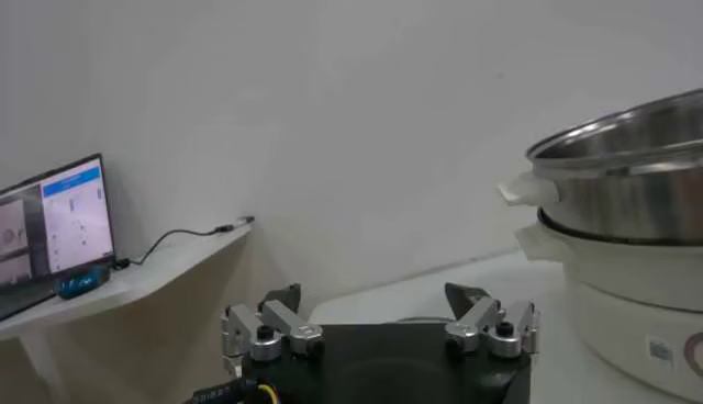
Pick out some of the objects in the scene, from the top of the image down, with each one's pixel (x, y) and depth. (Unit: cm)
stainless steel steamer basket: [634, 176], 25.3 cm
white electric steamer pot: [618, 198], 26.8 cm
laptop: [55, 224], 78.1 cm

